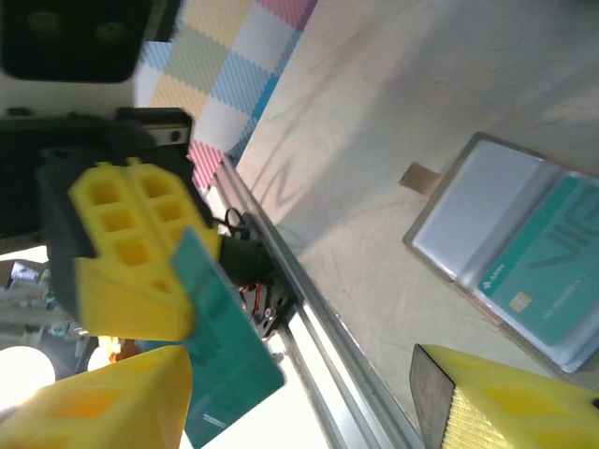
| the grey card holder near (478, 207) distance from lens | 10.3 inches. |
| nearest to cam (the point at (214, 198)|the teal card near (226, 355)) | The teal card near (226, 355). |
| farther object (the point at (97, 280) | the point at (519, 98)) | The point at (519, 98). |
